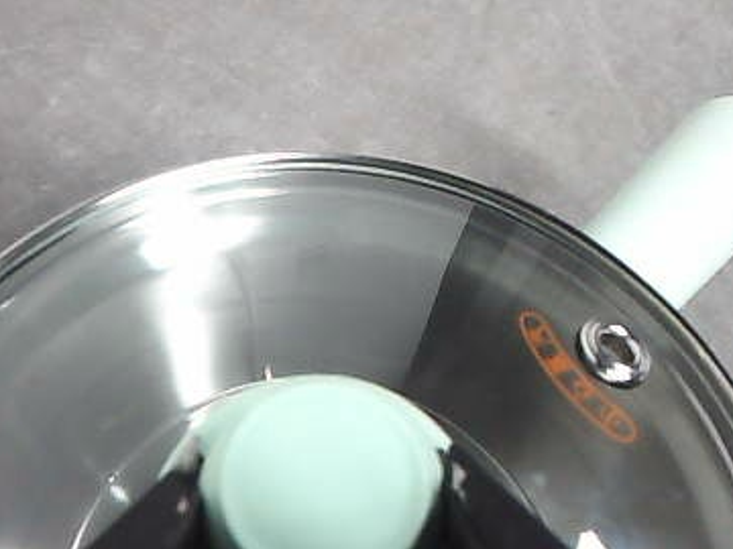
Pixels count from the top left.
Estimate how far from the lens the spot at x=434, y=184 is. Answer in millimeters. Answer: 185 millimetres
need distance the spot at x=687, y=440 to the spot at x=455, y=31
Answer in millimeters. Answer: 271 millimetres
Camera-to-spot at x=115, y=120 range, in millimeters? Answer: 363 millimetres
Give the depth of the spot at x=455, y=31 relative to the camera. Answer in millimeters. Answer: 400 millimetres
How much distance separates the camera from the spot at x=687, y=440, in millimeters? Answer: 165 millimetres
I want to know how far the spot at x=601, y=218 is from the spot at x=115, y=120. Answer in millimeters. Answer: 213 millimetres
